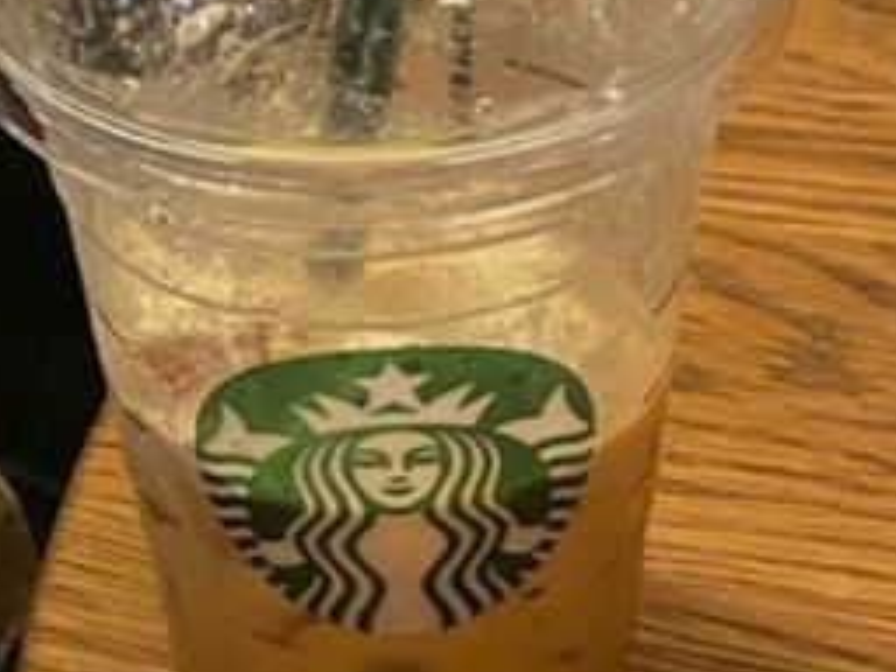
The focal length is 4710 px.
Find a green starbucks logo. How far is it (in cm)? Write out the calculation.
Position in the image: (397, 477)
Opposite edges: (208, 484), (586, 470)
Span in the image = √((586 - 208)² + (484 - 470)²) = 378 px
Actual span ≈ 4.6 cm
Depth = focal length · actual span / span in the image = 4710 · 4.6 / 378 = 57.3 cm
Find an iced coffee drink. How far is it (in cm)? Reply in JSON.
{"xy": [390, 264], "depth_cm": 56.1}
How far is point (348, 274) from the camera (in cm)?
56.2
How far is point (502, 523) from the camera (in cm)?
57.5
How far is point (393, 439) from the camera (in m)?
0.565
